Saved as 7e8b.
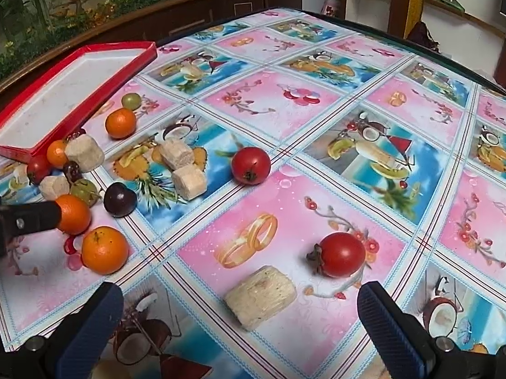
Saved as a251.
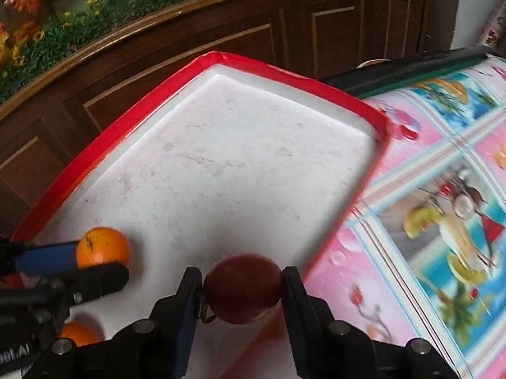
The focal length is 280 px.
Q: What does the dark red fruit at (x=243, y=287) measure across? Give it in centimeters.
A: 3.4cm
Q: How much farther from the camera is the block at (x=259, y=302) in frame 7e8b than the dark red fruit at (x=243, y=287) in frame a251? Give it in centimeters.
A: 3.4cm
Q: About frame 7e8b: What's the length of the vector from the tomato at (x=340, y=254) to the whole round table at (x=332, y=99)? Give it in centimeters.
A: 22.1cm
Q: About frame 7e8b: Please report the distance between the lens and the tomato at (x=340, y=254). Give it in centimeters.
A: 15.5cm
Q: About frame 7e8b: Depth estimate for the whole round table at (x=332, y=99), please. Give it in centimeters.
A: 30.1cm
